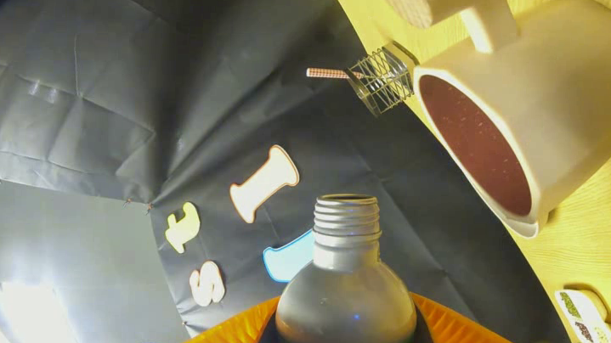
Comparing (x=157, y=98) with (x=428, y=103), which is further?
(x=157, y=98)

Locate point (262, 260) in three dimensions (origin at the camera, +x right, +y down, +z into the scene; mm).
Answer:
(-142, 313, 822)

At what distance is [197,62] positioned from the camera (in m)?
0.778

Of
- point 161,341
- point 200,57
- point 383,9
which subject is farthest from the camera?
point 161,341

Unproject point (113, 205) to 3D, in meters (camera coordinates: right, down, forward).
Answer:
(-1.121, 0.200, 1.314)

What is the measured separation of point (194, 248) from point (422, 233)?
0.908 m

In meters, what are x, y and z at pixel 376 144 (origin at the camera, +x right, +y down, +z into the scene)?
(0.186, -0.082, 0.713)

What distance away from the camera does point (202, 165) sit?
114.9 centimetres

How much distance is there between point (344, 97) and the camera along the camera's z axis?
2.713 feet

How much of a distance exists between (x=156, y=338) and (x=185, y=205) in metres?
0.901

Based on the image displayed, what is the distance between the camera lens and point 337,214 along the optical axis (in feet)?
0.340

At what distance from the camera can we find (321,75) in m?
0.409

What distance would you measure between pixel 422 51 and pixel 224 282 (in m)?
0.978

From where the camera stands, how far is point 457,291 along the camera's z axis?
487mm

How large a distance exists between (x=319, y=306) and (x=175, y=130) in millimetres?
1067

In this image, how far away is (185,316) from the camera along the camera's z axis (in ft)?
3.359

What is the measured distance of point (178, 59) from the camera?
2.437 ft

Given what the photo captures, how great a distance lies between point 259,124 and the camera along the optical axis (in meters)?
1.012

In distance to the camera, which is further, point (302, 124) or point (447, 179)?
point (302, 124)

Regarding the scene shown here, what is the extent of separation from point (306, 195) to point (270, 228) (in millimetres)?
170

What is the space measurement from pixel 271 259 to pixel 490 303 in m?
0.617

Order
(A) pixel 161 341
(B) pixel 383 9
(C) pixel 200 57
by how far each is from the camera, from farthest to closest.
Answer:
(A) pixel 161 341
(C) pixel 200 57
(B) pixel 383 9

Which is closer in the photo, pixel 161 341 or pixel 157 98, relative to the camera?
pixel 157 98
